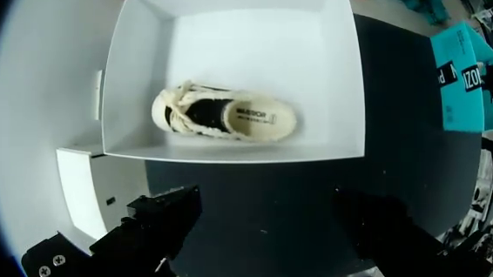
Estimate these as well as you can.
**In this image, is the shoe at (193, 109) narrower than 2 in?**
no

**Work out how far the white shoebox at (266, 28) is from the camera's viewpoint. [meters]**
0.339 m

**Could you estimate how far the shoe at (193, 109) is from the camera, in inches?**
11.2 in

